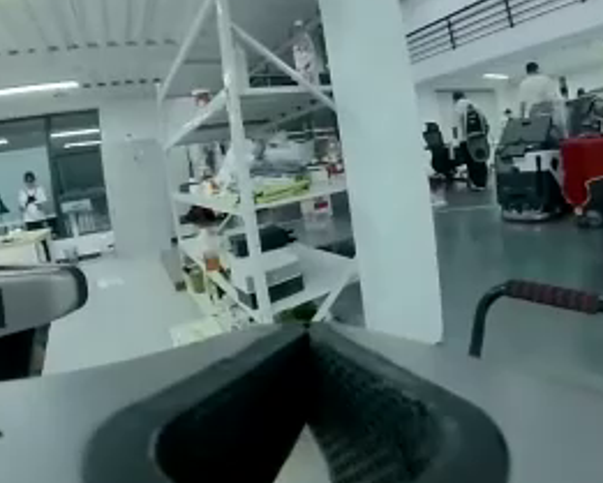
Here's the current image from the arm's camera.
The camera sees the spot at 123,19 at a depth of 2.91 m.
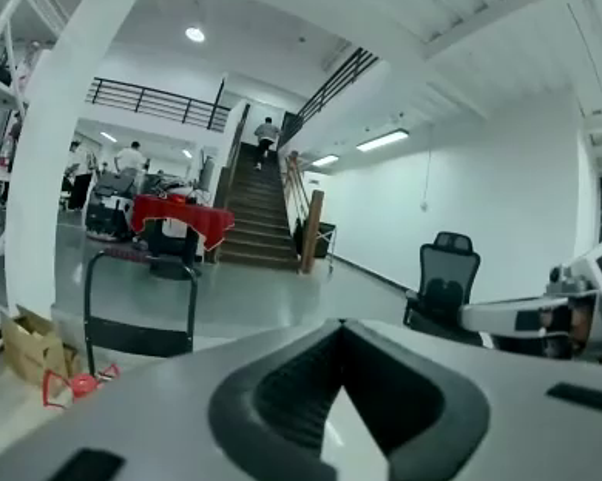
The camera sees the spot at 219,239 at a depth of 2.32 m.
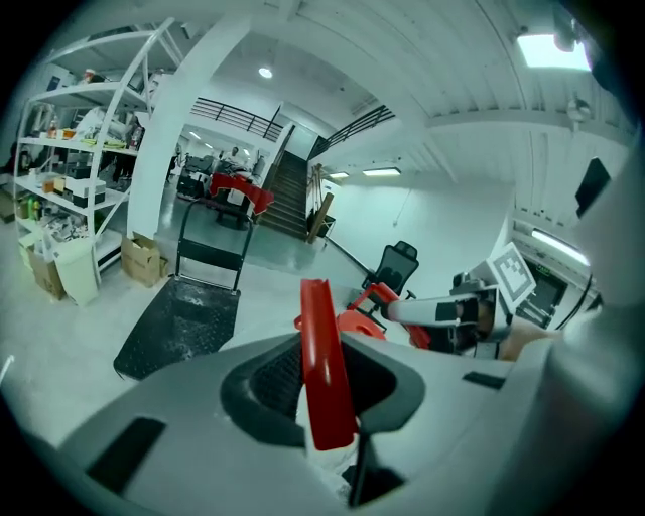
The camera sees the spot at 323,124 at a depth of 6.30 m.
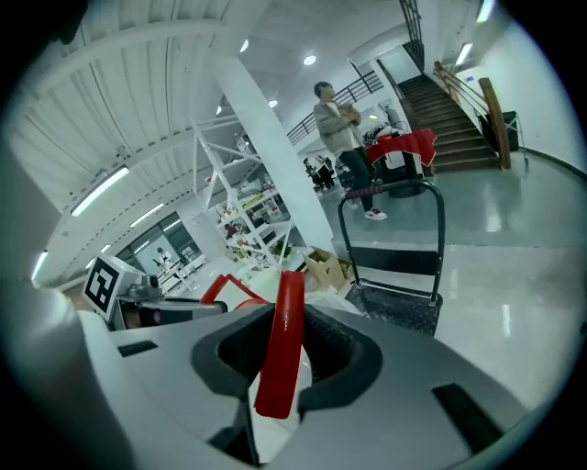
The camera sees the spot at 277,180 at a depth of 1.23 m.
